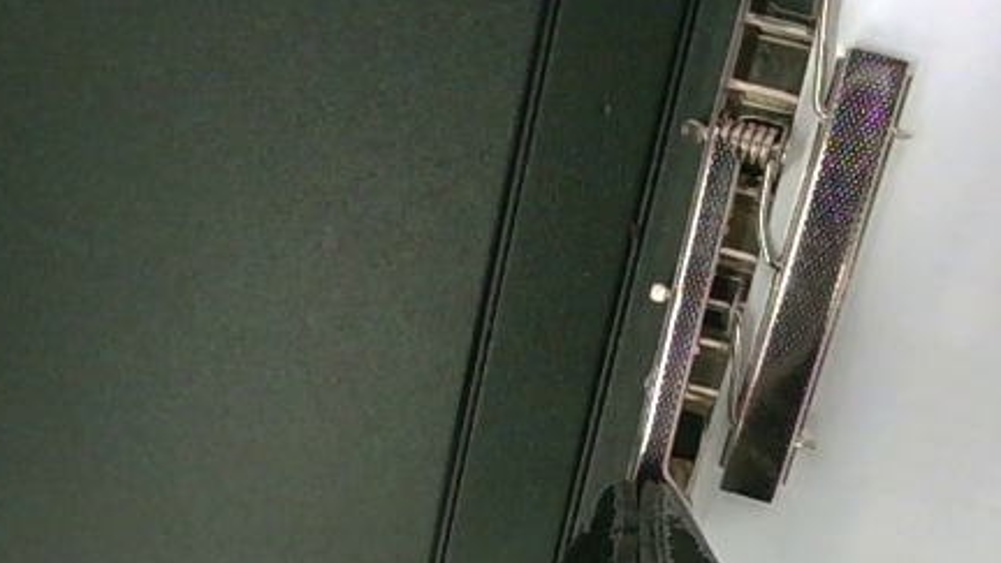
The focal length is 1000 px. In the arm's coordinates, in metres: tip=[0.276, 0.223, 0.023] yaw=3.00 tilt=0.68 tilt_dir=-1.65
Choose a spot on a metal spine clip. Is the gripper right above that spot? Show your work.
Metal spine clip: at (775, 61)
Where the gripper would land: (647, 480)
Offset right in the picture ≈ 0.019 m
Offset up in the picture ≈ 0.064 m
Picture right, in the arm's axes = (cos(yaw), sin(yaw)) = (cos(3.00), sin(3.00)) = (-0.990, 0.141)
Picture up, in the arm's axes = (-sin(yaw), cos(yaw)) = (-0.141, -0.990)
Move = offset right × picture right + offset up × picture up = 0.019 × (-0.990, 0.141) + 0.064 × (-0.141, -0.990) = (-0.028, -0.061) m
Goal = tip + move = (0.276, 0.223) + (-0.028, -0.061) = (0.248, 0.162) m
Length of the move = √((-0.028)² + (-0.061)²) = 0.067 m
Lined up (within 0.02 m)? 0.067 ≥ 0.02, so no
